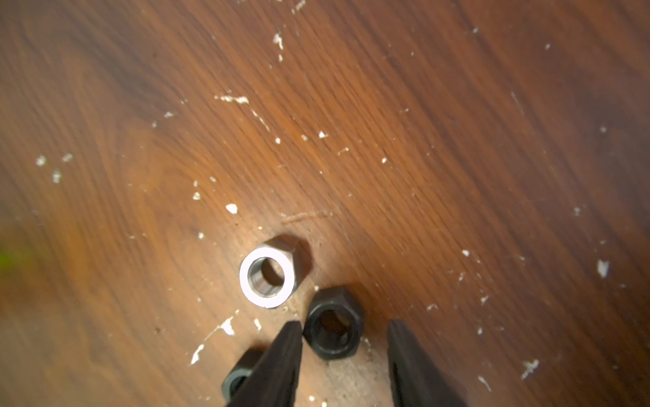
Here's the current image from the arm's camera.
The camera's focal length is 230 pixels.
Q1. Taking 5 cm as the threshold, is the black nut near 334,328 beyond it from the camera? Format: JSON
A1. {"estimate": true}

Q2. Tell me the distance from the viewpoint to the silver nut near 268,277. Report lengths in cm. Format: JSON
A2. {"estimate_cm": 10.6}

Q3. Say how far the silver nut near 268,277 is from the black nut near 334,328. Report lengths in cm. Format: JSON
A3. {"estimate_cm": 3.7}

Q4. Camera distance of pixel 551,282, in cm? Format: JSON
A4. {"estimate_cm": 9.9}

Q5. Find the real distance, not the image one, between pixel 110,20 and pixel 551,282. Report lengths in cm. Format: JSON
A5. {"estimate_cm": 24.3}

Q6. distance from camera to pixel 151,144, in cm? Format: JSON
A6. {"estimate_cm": 11.5}

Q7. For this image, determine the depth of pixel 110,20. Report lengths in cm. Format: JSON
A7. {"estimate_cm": 11.7}

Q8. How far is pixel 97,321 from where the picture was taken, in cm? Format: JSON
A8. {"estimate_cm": 11.8}

